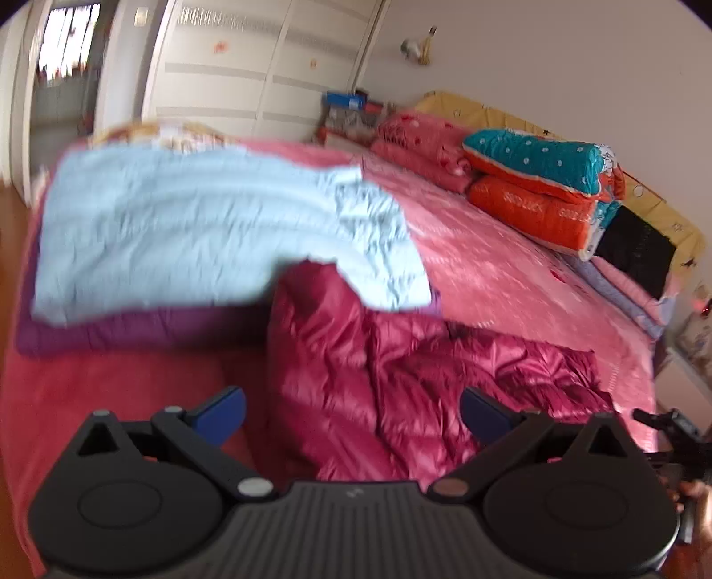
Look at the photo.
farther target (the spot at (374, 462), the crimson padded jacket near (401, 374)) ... crimson padded jacket near (401, 374)
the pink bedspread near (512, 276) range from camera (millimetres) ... 754
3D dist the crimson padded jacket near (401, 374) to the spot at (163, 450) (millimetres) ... 221
